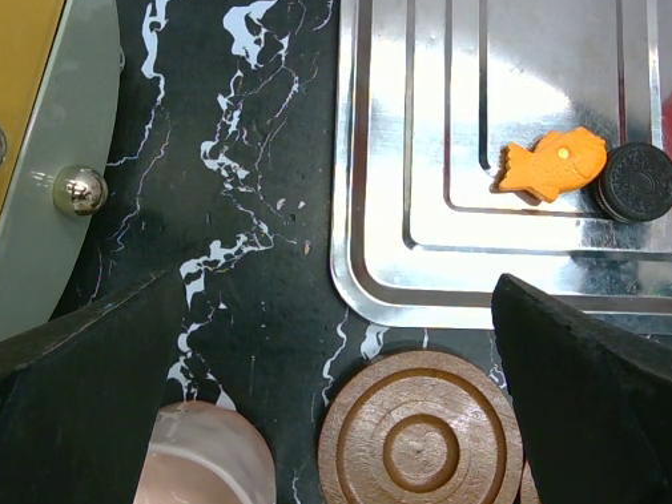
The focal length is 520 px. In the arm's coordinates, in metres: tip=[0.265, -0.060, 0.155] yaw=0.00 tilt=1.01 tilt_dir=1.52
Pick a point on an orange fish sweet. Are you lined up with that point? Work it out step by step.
Orange fish sweet: pixel (566, 161)
Spot straight below the gripper: (321, 288)
Offset right in the picture ≈ 0.134 m
Offset up in the picture ≈ 0.070 m
Picture right, in the arm's axes = (cos(yaw), sin(yaw)) = (cos(0.00), sin(0.00)) = (1.000, 0.000)
Picture up, in the arm's axes = (-sin(yaw), cos(yaw)) = (0.000, 1.000)
Move = offset right × picture right + offset up × picture up = 0.134 × (1.000, 0.000) + 0.070 × (0.000, 1.000) = (0.134, 0.070) m
Goal = tip + move = (0.265, -0.060) + (0.134, 0.070) = (0.399, 0.010) m
Distance to move = √(0.134² + 0.070²) = 0.151 m
Lined up (within 0.02 m)? 0.151 ≥ 0.02, so no
